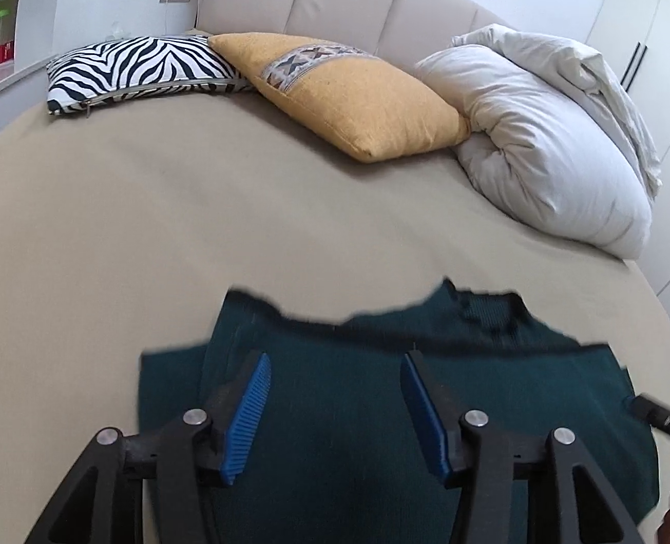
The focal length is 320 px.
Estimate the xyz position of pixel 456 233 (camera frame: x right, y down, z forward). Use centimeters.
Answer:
(14.4, -4.5, 35.3)

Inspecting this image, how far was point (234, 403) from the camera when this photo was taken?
0.08 metres

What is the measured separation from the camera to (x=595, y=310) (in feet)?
1.19

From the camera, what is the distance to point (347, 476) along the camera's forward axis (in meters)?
0.14

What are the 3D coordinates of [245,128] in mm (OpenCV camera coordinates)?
(-120, -193, 378)

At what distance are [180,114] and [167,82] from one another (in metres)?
0.09

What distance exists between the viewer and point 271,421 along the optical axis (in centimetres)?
14.2

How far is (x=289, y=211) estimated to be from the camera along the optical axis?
0.28 m

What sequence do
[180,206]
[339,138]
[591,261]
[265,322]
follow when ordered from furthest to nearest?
[591,261] > [339,138] > [180,206] > [265,322]

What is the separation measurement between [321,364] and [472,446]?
0.402ft

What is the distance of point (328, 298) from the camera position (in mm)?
222

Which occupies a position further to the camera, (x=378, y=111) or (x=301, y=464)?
(x=378, y=111)

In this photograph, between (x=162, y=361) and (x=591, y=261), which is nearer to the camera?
(x=162, y=361)

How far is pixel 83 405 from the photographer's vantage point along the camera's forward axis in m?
0.11

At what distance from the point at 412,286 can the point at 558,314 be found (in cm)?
22.1

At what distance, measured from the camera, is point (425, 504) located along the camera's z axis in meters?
0.13

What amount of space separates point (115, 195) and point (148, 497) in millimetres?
236

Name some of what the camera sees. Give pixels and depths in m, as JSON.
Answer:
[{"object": "rolled white duvet", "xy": [549, 135], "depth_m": 0.365}, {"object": "dark teal knit garment", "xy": [333, 412], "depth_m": 0.158}, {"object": "yellow cushion", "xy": [359, 99], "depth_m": 0.358}, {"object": "beige bed sheet", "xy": [128, 238], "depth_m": 0.198}, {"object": "zebra-print pillow", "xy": [138, 69], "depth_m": 0.333}]
